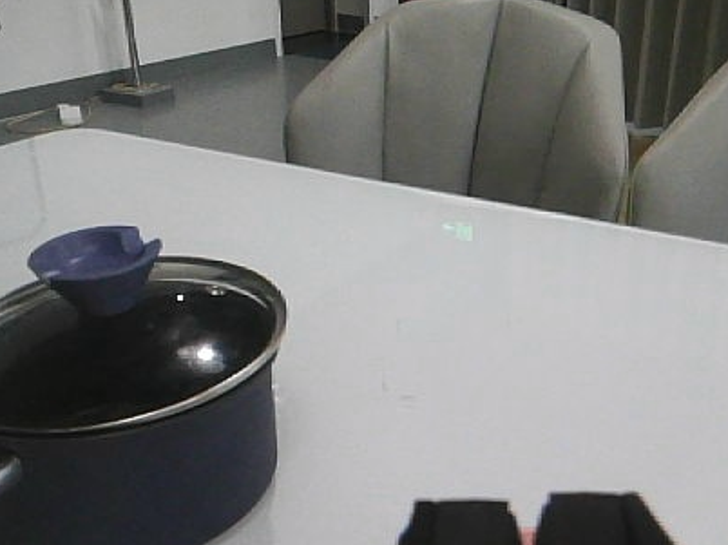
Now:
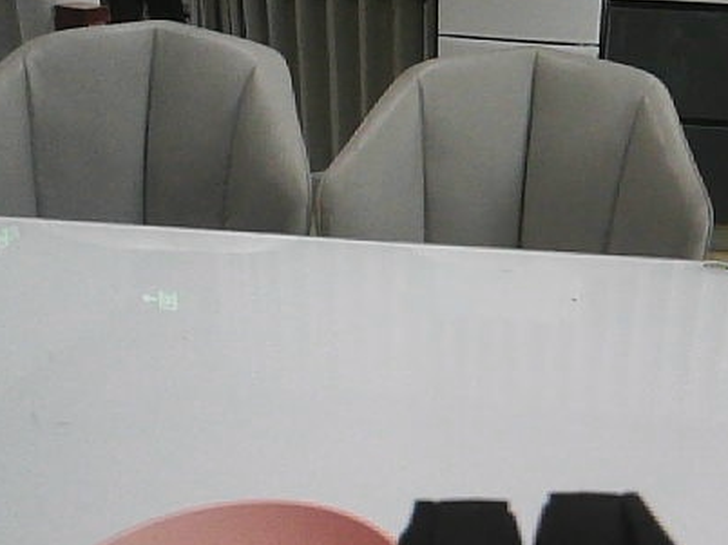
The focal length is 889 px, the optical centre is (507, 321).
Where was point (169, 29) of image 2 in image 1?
[513, 1]
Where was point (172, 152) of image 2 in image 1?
[502, 121]
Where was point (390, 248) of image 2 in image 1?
[702, 246]
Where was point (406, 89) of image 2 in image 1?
out of view
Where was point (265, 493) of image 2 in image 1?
hidden
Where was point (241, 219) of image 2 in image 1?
[556, 192]
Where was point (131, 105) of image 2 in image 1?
[471, 74]
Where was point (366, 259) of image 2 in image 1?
[678, 256]
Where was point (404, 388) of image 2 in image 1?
[711, 407]
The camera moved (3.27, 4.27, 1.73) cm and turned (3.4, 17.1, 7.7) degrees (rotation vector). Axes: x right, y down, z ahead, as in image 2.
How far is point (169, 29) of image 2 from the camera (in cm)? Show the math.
In image 1: (513, 1)
Lens distortion: small
Corrected for the turn = (513, 1) rotated by (-3.4, -17.1, -7.7) degrees = (202, 65)
Shift in y = 65 − 29 = 36 px
Pixels from centre = 65 − 321 = -256 px
Depth = (focal length × move down − pixels from centre × move ahead) / shift = (889 × 4.27 − (-256) × 1.73) / 36 = (3796.03 − (-442.88)) / 36 = 4238.91 / 36 = 117.7 cm
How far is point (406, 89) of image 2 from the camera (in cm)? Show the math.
In image 1: out of view, so can't triangulate
Depth by eye ≈ 113.6 cm
